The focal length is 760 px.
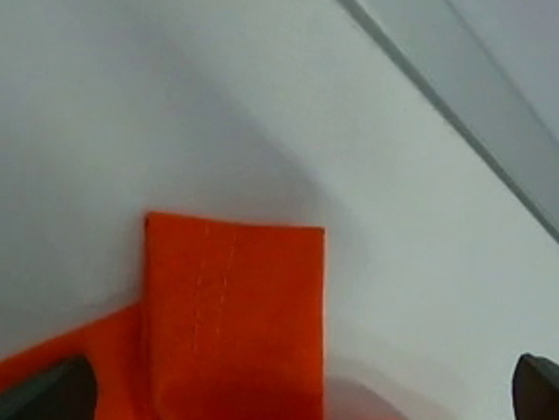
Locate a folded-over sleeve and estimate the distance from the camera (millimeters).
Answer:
(236, 331), 169 millimeters

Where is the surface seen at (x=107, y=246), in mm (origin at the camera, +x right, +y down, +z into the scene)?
(-36, 8, 160)

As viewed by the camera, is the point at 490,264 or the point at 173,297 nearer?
the point at 173,297

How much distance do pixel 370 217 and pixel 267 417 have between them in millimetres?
58

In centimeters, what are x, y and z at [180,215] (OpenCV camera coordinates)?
(-2.1, 0.1, 16.3)

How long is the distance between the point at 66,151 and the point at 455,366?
0.130 m

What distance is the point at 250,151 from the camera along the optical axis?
17.6 cm

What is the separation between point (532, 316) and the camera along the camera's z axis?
238 mm

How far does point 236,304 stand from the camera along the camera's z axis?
16.9 cm

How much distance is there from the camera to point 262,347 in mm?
173

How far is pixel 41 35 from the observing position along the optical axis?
0.151 metres

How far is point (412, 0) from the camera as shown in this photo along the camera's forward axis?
0.702ft

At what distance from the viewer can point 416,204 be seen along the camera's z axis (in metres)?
0.205

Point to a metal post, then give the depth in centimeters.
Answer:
[498,99], 23.9 centimeters

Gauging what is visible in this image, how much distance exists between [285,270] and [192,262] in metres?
0.023

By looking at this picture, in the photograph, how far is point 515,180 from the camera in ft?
0.798

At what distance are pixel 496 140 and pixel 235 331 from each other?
0.376 ft

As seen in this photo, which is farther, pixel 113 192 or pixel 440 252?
pixel 440 252
